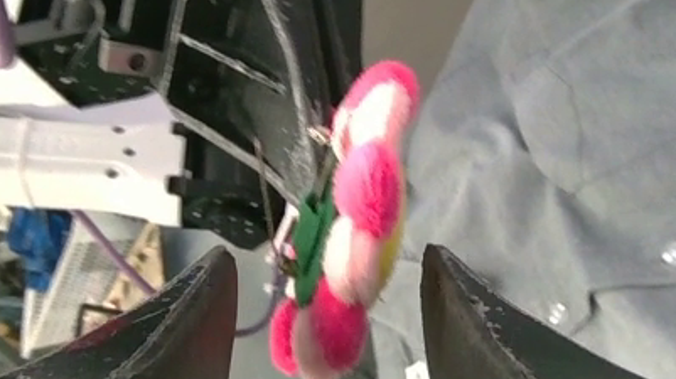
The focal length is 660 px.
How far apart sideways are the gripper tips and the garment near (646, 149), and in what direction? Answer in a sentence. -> To line the gripper up with the garment near (646, 149), it needs to move 0.157 meters to the right.
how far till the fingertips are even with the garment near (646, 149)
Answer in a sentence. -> Along where the gripper points, the separation between its tips and the garment near (646, 149) is 0.141 meters.
